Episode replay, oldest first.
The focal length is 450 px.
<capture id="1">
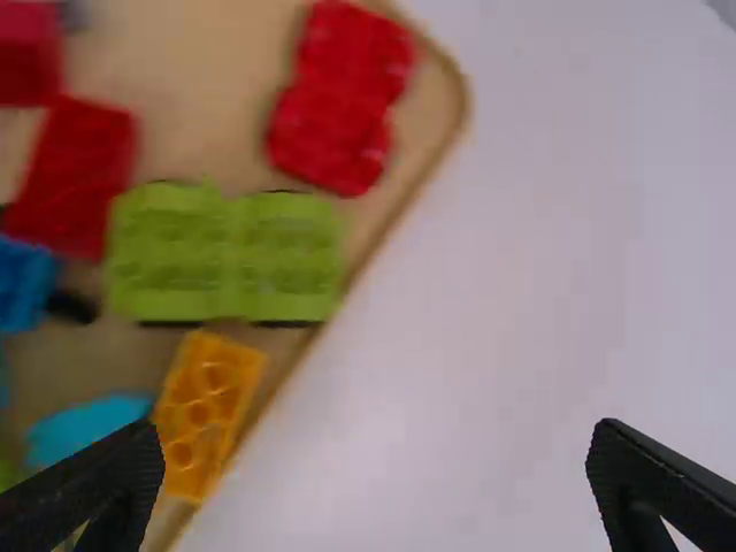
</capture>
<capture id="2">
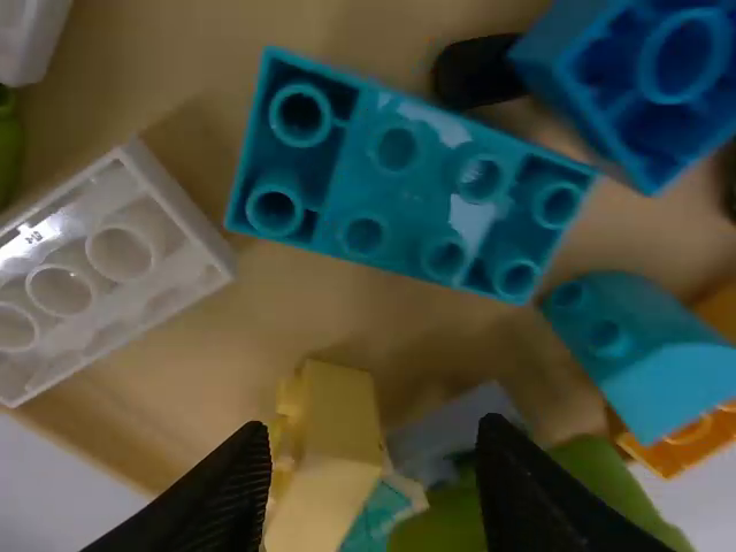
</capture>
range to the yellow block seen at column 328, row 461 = 4.1 in
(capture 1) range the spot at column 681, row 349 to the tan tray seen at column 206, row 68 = 13.0 in
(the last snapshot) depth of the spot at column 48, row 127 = 3.6 in
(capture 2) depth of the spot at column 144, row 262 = 3.9 in
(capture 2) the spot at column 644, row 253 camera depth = 4.8 in
